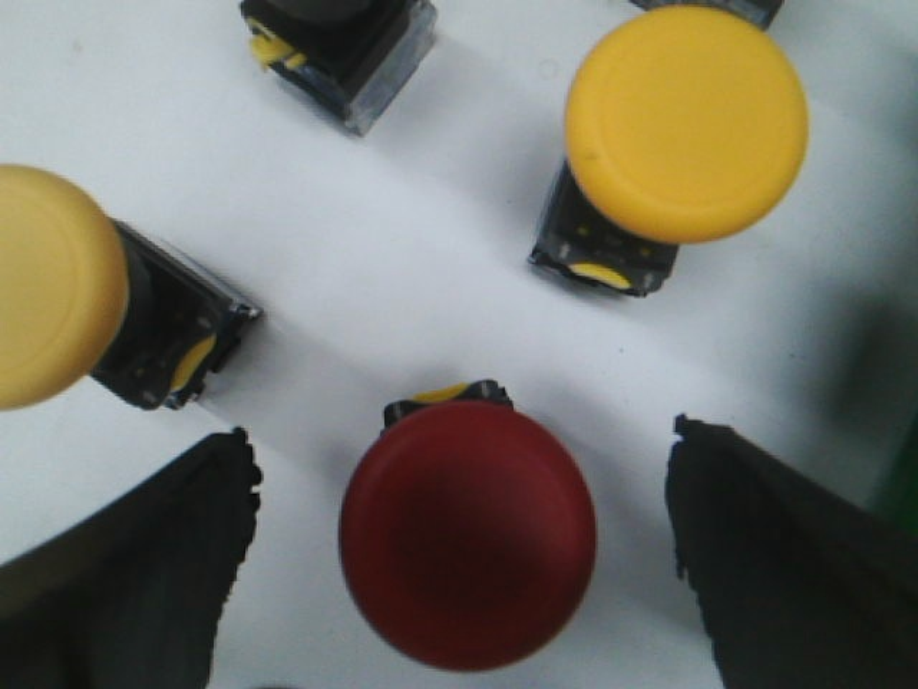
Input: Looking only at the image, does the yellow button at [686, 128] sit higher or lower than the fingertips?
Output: In the image, the yellow button at [686, 128] appears higher than the fingertips.
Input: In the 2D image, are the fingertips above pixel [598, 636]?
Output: Yes.
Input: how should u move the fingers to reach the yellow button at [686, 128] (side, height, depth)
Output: The gripper-frame move from the fingertips to the yellow button at [686, 128] is 0.036 m right, 0.060 m up and 0.017 m forward.
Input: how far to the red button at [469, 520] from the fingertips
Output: The gap from the gripper tips to the red button at [469, 520] is around 0.012 m.
